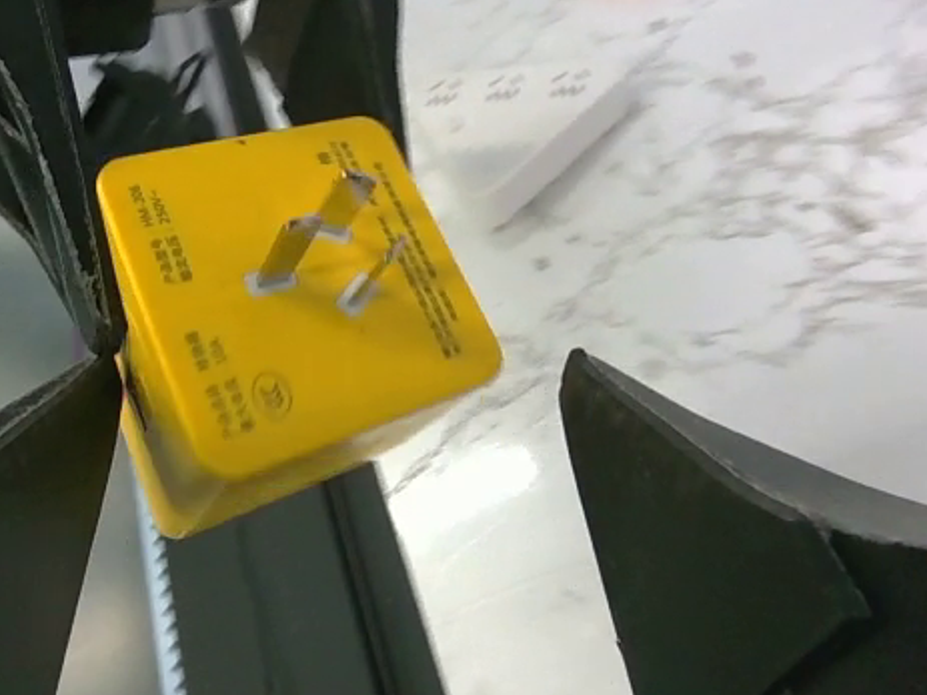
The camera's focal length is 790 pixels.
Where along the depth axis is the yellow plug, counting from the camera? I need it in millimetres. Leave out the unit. 133
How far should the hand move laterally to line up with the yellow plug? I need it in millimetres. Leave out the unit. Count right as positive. -5
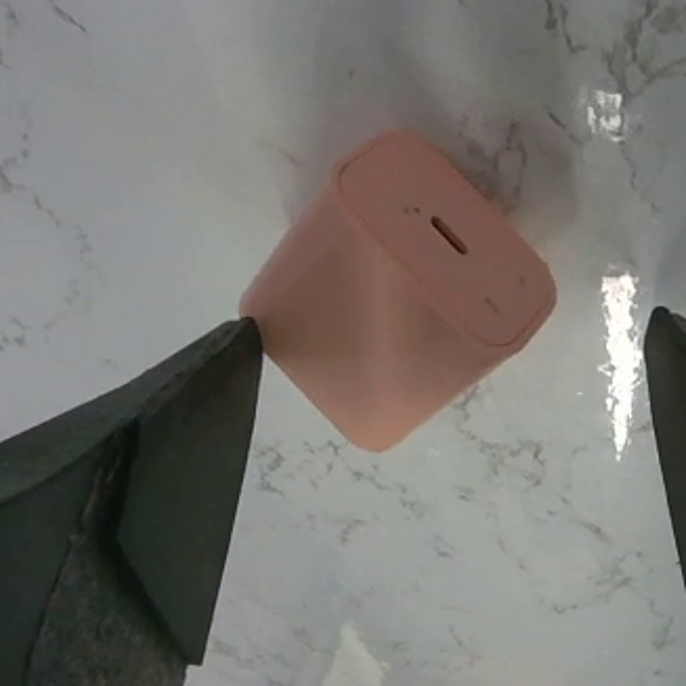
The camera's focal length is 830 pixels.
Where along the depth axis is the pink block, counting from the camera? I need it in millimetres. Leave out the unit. 129
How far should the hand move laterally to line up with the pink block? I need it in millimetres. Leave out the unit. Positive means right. -8
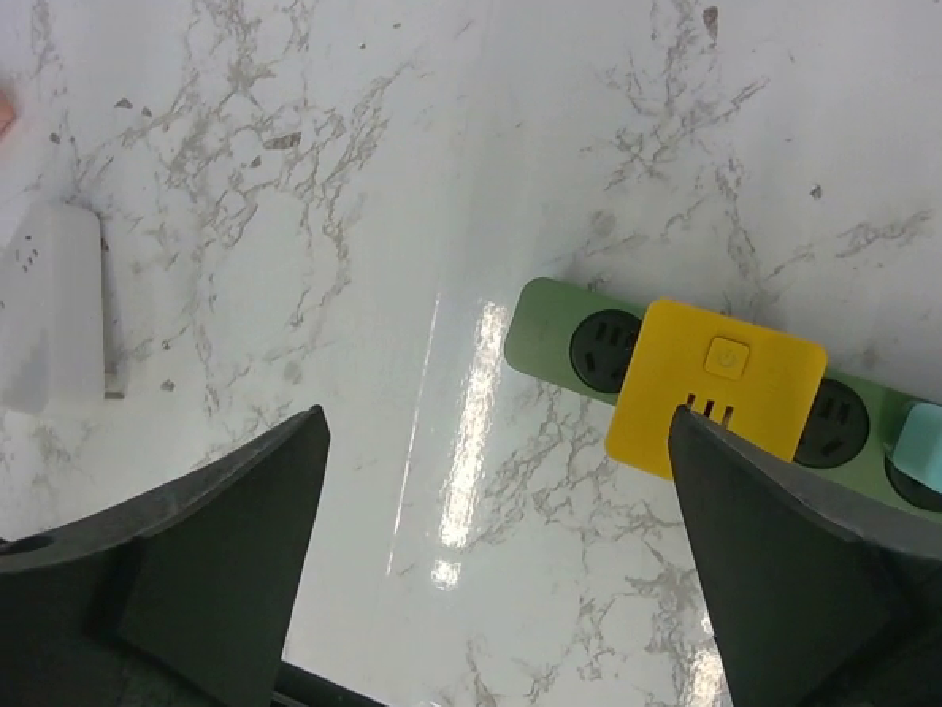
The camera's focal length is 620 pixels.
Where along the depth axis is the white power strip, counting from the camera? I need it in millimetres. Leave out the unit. 365
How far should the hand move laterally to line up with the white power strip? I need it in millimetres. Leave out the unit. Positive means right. -266
